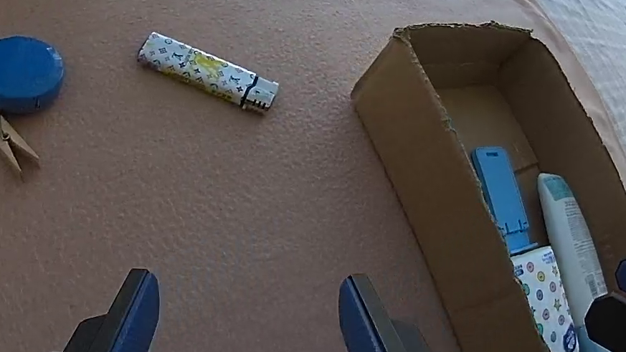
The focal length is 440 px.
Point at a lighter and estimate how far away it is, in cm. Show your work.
Position in the image: (208, 72)
Opposite edges: (142, 44), (274, 102)
Apparent size = √((274 − 142)² + (102 − 44)²) = 144 px
Real size ≈ 8.3 cm
Distance from the camera = focal length × real size ÷ apparent size = 440 × 8.3 ÷ 144 = 25.4 cm
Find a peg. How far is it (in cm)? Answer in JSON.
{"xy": [0, 136], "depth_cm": 19.4}
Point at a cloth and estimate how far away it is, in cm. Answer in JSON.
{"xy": [233, 178], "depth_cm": 23.3}
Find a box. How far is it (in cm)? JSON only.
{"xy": [419, 135], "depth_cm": 22.5}
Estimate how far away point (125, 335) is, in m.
0.09
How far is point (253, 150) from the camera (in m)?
0.24
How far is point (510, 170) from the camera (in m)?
0.28
